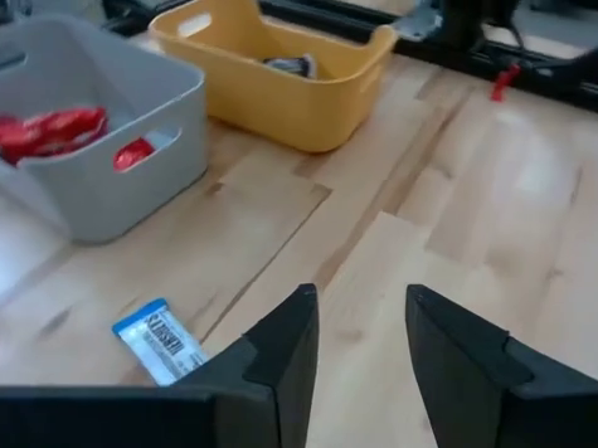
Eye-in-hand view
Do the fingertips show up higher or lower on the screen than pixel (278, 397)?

higher

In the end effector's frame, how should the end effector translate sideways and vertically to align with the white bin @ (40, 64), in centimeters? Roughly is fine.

left 27, up 7

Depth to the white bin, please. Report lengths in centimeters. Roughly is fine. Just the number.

36

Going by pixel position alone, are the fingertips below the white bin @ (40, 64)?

yes

